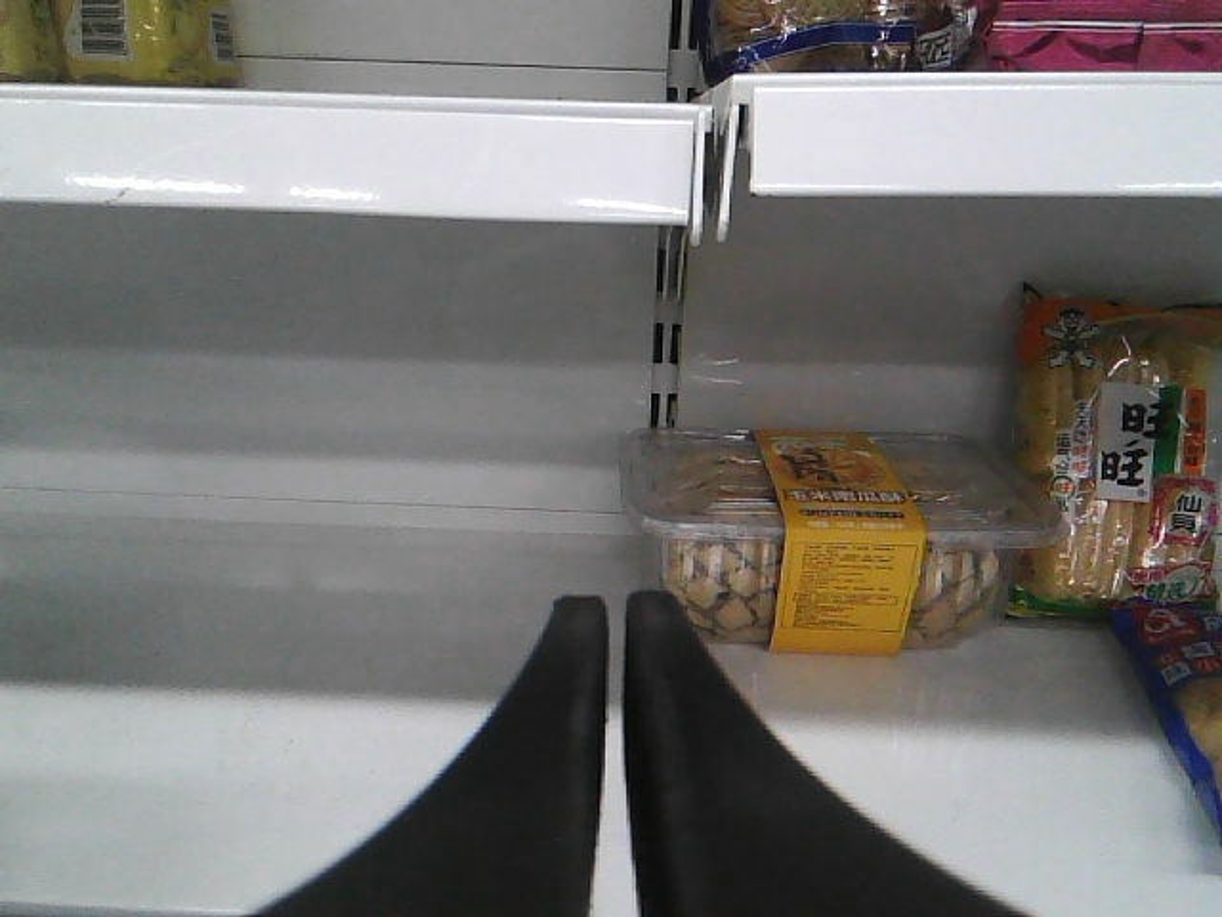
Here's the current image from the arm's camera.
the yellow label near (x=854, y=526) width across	73 mm
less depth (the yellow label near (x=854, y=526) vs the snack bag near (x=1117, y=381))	the yellow label
